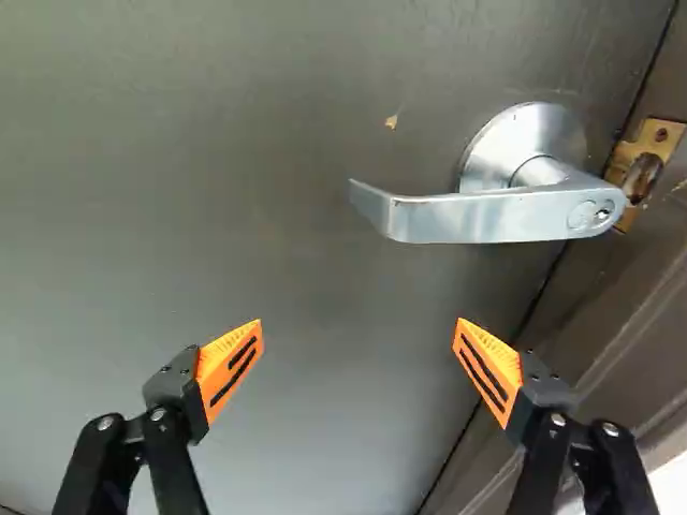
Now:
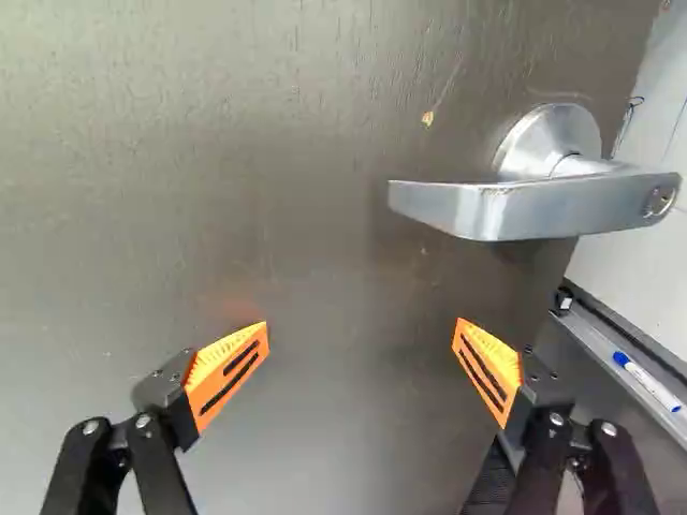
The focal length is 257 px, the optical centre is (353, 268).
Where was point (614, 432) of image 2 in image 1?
on the gripper
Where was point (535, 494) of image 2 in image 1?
on the gripper
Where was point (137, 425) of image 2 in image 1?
on the gripper
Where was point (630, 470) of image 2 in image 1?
on the gripper
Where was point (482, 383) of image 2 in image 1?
on the gripper
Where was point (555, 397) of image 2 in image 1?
on the gripper
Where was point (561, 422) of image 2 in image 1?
on the gripper
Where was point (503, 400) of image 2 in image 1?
on the gripper
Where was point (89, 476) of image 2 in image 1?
on the gripper
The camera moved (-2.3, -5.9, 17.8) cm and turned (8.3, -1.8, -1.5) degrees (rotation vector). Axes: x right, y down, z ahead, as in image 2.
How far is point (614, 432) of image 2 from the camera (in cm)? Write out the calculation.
Match in image 1: it moves with the camera, so can't triangulate
Estimated depth: about 9.5 cm
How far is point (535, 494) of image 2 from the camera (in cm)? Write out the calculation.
Match in image 1: it moves with the camera, so can't triangulate
Estimated depth: about 7.9 cm
